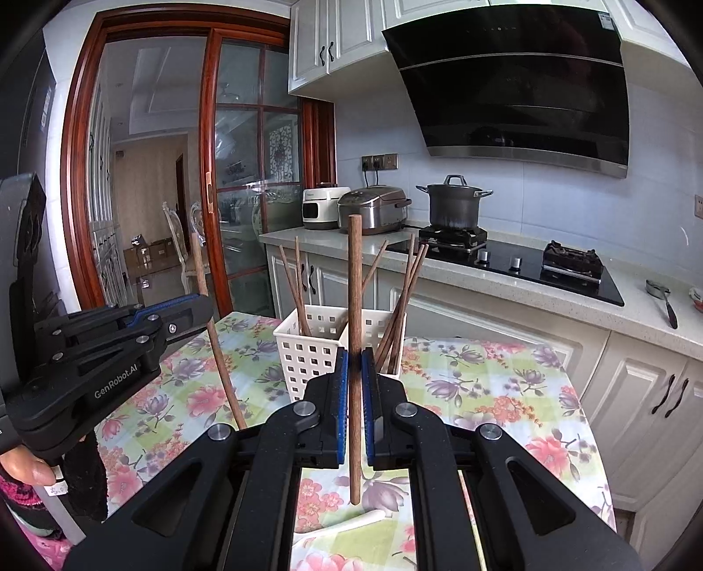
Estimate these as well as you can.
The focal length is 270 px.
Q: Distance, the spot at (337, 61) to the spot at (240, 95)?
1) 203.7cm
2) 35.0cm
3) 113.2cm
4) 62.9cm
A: 4
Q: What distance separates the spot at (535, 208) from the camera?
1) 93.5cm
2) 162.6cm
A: 1
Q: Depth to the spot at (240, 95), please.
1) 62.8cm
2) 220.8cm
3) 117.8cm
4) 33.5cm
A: 3
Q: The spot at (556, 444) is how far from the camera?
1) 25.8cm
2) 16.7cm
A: 1
